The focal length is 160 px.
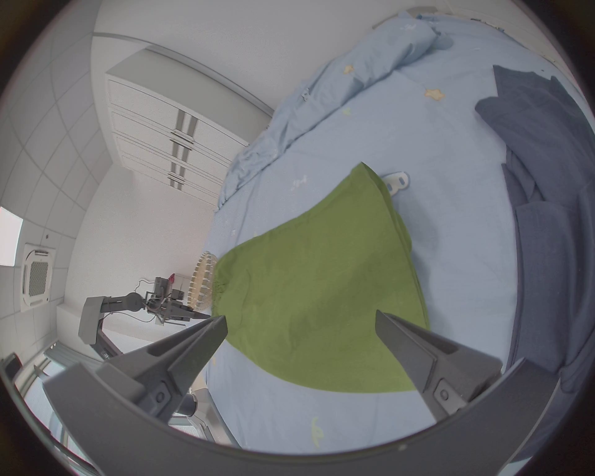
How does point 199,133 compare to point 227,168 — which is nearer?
point 199,133

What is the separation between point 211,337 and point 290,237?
0.225m

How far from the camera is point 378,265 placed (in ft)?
0.460

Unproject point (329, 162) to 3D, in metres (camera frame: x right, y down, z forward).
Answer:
(0.069, -0.162, 0.317)

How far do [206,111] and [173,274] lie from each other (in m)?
3.017

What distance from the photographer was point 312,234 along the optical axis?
24.6cm

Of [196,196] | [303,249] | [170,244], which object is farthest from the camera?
[170,244]

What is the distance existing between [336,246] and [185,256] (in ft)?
11.312

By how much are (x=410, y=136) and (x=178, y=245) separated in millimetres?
3505

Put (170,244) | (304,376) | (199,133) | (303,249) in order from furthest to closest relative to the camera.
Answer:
(170,244), (199,133), (303,249), (304,376)

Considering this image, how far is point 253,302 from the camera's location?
293 mm

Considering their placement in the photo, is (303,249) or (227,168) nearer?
(303,249)

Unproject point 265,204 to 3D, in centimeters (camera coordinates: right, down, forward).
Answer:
(-10.0, -10.8, 49.3)

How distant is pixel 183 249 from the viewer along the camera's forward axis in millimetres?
2733

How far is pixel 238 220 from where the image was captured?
65.9 centimetres

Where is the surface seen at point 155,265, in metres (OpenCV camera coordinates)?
(-2.762, 0.518, 2.485)

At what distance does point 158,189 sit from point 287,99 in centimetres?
275.3

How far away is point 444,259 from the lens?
0.399 feet

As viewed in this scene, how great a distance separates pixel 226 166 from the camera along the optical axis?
1.496m

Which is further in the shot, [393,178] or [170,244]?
[170,244]

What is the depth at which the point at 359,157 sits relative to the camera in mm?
255

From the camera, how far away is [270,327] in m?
0.216

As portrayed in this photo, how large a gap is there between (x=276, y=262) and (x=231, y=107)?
1.543 metres
